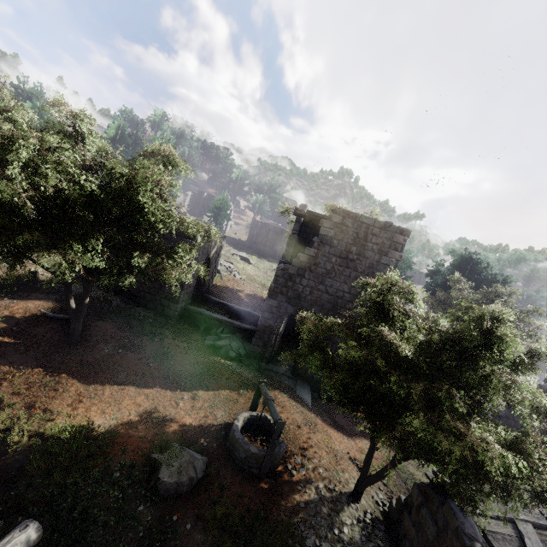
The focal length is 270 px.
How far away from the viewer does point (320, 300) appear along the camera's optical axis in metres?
15.0

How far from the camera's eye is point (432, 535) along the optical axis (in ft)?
23.0

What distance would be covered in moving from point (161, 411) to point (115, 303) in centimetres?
760

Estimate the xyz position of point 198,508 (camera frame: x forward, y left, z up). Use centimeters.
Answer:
(734, 201, -630)

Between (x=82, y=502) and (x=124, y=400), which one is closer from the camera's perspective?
(x=82, y=502)

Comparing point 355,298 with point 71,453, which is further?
point 355,298

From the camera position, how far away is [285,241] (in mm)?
49812

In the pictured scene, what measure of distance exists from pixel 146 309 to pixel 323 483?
1213 cm

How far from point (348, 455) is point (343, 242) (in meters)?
9.77

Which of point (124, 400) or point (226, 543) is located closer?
point (226, 543)

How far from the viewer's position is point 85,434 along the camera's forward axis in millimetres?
7695

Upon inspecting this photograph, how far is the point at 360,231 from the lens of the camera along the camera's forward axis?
14.4 meters

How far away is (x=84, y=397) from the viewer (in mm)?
8820

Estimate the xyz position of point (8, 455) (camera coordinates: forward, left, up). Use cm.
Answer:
(670, 648, -445)

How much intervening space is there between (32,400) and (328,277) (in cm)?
1267

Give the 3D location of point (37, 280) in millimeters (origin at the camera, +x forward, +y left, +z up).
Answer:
(14922, 12893, -396)

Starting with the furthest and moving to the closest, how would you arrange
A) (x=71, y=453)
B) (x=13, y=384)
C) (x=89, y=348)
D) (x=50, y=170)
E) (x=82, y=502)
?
1. (x=89, y=348)
2. (x=13, y=384)
3. (x=50, y=170)
4. (x=71, y=453)
5. (x=82, y=502)

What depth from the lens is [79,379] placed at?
931 centimetres

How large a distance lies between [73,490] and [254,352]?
9828 millimetres

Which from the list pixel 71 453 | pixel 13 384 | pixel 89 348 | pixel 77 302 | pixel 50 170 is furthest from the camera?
pixel 77 302

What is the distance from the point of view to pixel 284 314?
15.2 meters

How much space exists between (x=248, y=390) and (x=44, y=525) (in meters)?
7.31

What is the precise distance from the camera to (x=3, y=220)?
8.23 meters
